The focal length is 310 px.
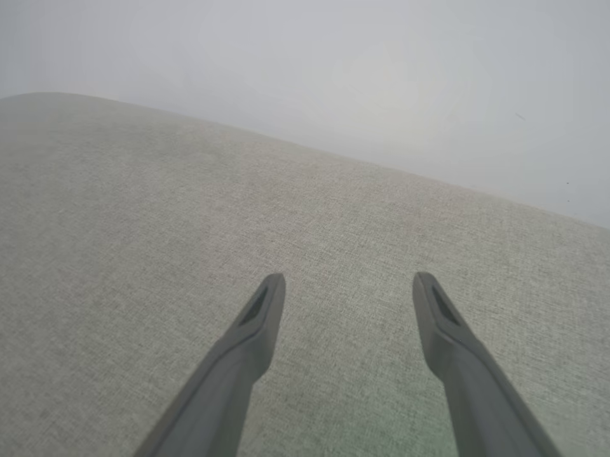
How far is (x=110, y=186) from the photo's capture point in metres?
0.267

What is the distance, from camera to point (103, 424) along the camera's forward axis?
14.1cm

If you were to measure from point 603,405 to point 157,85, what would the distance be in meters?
0.669

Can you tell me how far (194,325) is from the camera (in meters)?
0.171

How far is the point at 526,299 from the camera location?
0.567 ft

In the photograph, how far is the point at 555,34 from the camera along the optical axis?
0.281 metres

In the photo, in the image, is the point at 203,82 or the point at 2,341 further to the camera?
the point at 203,82

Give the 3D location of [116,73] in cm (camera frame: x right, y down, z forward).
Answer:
(-33.4, -27.7, 59.0)

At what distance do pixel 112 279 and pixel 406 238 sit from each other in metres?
0.184

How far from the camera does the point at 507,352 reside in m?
0.149

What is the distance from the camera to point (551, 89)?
0.310 m

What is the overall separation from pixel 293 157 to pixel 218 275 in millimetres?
151

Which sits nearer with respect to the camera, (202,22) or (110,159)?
(110,159)

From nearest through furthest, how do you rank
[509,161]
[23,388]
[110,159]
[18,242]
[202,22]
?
[23,388] < [18,242] < [110,159] < [509,161] < [202,22]

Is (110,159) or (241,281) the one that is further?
(110,159)

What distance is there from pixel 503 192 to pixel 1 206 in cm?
52.2

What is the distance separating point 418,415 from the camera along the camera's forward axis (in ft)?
0.434

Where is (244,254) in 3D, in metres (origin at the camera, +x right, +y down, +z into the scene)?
(-0.037, 0.017, 0.205)

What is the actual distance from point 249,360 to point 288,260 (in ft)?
0.395

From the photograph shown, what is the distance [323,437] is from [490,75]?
385mm

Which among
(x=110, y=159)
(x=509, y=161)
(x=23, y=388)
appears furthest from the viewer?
(x=509, y=161)

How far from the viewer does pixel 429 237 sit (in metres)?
0.214

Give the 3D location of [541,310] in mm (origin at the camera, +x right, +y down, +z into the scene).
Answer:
(137, 48, 166)
